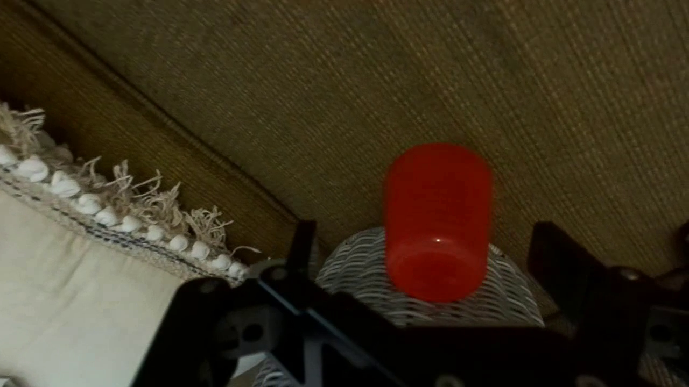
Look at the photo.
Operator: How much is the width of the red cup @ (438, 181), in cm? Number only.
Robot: 6.5
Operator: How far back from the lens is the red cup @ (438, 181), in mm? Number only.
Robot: 245
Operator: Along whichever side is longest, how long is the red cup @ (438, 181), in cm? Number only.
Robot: 10.3
